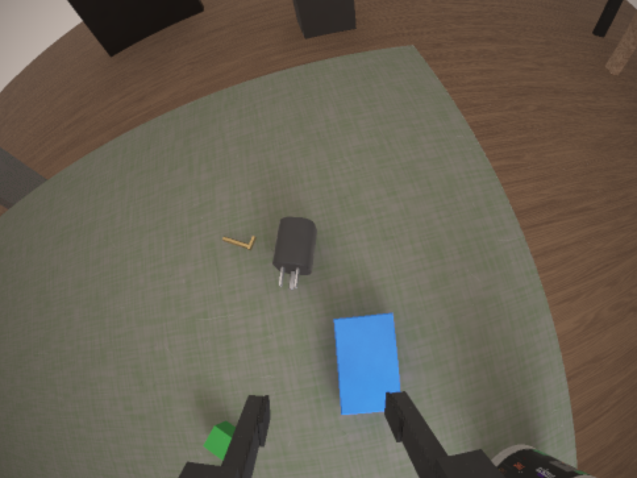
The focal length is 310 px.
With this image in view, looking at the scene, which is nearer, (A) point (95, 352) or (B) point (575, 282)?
(A) point (95, 352)

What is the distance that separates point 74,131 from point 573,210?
2754mm

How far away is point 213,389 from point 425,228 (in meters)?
0.241

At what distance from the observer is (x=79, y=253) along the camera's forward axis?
323 millimetres

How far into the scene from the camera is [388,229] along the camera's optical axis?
0.907 feet

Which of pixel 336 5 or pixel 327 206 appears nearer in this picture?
pixel 327 206

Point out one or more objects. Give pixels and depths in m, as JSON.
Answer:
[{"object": "hex key", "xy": [241, 244], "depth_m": 0.287}, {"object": "charger", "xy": [295, 249], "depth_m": 0.242}, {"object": "block", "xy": [366, 362], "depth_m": 0.217}]

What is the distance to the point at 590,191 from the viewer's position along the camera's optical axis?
0.942 m

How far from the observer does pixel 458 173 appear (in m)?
0.288

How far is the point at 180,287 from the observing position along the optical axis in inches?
11.21

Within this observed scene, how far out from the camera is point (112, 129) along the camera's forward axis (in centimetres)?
144.1

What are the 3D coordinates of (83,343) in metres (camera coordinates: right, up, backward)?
(-0.278, -0.117, -0.279)

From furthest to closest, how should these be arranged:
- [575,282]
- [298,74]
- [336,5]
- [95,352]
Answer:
[336,5] > [575,282] > [298,74] > [95,352]

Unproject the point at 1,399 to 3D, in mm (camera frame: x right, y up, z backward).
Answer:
(-520, -247, -265)

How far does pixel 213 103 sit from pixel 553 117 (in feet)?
4.831

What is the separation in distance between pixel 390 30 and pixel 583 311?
158.9cm

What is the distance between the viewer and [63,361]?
274 millimetres

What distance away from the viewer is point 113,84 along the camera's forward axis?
164.1 cm
